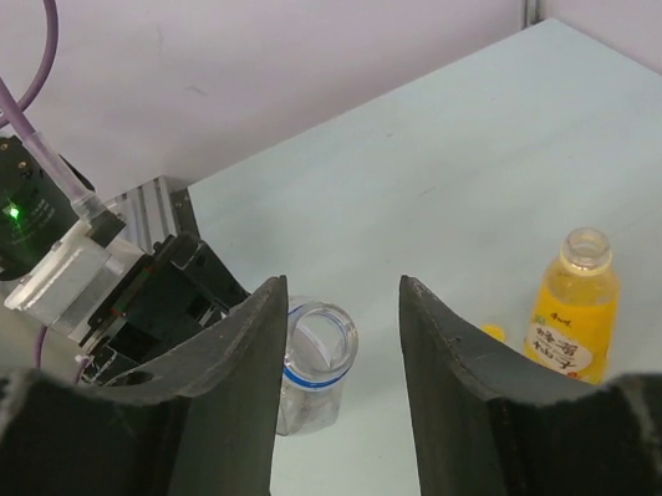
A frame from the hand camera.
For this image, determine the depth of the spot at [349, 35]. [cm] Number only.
79
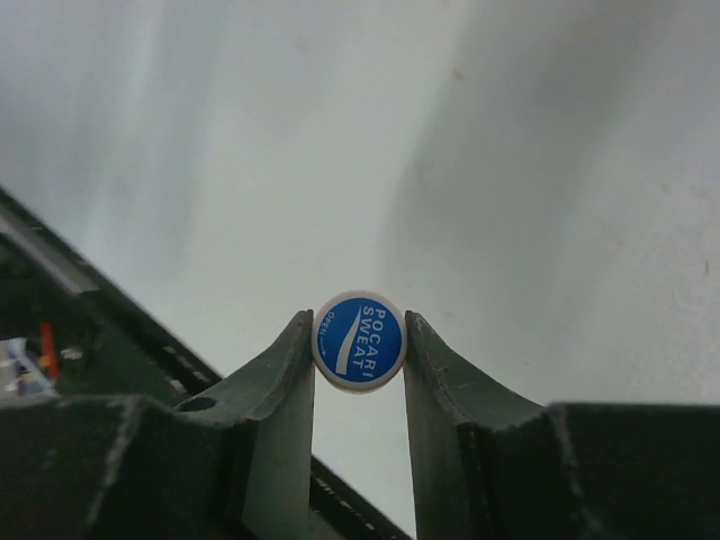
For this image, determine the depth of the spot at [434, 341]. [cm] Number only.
11
